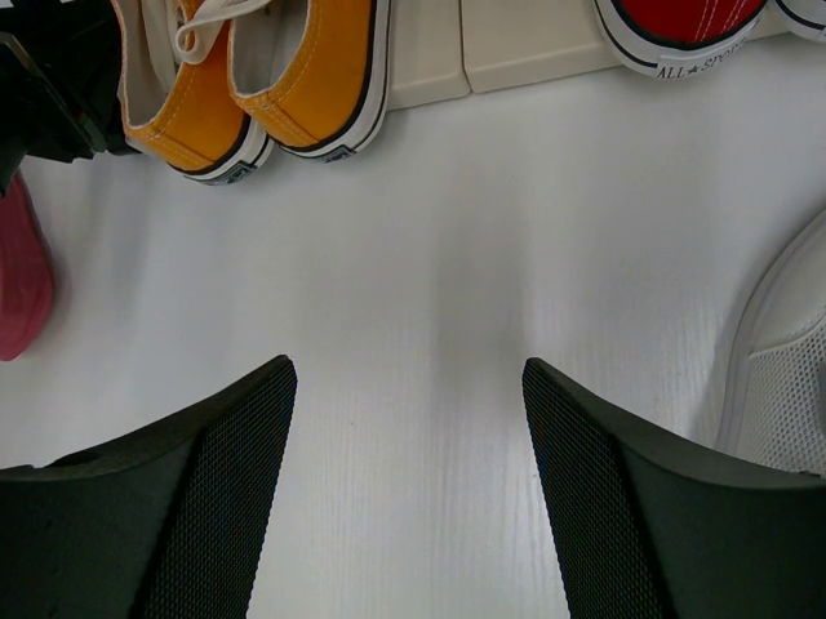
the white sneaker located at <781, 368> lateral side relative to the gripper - right
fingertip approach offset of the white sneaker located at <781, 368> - 29 millimetres
